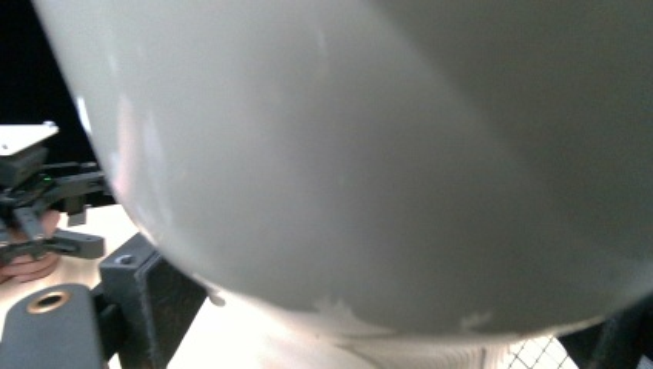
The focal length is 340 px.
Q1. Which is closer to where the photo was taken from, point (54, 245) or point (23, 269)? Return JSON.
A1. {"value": "point (54, 245)"}

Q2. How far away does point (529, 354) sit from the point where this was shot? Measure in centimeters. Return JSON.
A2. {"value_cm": 35.3}

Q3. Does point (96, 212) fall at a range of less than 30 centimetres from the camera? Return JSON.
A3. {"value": false}

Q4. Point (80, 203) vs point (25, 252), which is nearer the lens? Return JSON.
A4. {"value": "point (25, 252)"}

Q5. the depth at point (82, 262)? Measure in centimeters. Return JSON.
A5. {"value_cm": 39.5}

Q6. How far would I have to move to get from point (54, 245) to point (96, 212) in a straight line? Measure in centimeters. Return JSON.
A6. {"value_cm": 20.6}

